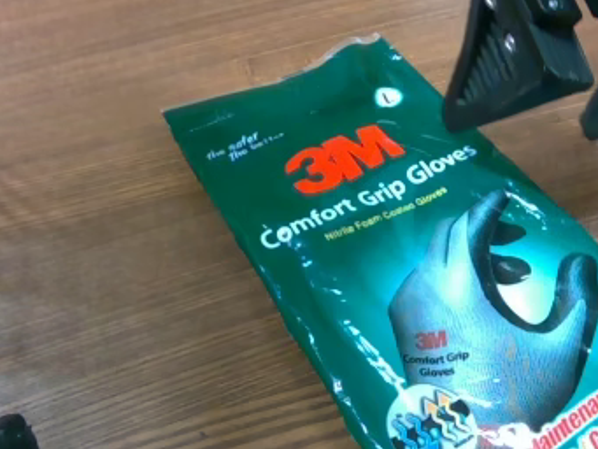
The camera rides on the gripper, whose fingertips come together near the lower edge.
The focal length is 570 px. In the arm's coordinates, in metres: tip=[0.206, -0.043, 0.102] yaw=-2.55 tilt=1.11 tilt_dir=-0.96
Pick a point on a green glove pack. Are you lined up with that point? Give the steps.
Green glove pack: pixel (495, 349)
Where the gripper would land, going straight down: below the image
Gap right in the image ~ 0.058 m
Gap up in the image ~ 0.068 m
Image right, in the arm's axes = (cos(yaw), sin(yaw)) = (cos(-2.55), sin(-2.55)) = (-0.830, -0.558)
Image up, in the arm's axes = (-sin(yaw), cos(yaw)) = (0.558, -0.830)
Move = gap right * image right + gap up * image up = 0.058 * (-0.830, -0.558) + 0.068 * (0.558, -0.830) = (-0.010, -0.089) m
New position = tip + move = (0.206, -0.043) + (-0.010, -0.089) = (0.196, -0.132) m
Length of the move = sqrt((-0.010)**2 + (-0.089)**2) = 0.090 m
Lined up (within 0.02 m)? 0.090 >= 0.02, so no
